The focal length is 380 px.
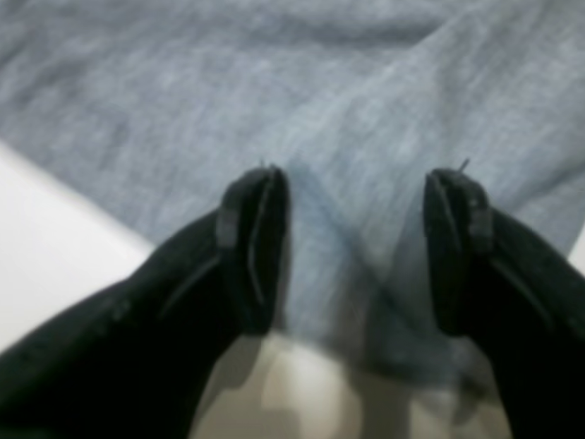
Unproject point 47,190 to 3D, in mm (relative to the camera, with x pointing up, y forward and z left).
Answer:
(8, 116, 65)

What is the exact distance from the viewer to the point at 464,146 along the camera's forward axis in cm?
11.4

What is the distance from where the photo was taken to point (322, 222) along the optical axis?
115mm

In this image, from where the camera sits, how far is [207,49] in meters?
0.12

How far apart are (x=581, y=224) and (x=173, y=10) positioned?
0.14 metres

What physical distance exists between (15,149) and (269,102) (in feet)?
0.22

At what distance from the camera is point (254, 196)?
0.09 meters

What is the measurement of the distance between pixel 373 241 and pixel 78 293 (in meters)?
0.08

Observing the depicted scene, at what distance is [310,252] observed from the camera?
4.54 inches

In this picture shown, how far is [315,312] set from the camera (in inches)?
4.60

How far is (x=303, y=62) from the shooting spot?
0.12 metres

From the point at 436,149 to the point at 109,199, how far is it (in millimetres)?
95

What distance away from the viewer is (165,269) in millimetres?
76

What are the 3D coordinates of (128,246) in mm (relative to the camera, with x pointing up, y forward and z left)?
(-8, 117, 45)

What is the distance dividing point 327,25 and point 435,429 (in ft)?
0.44

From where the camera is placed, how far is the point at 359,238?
11.2cm

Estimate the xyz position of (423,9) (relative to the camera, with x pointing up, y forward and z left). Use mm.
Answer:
(65, 113, -40)

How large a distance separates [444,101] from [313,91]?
41 mm
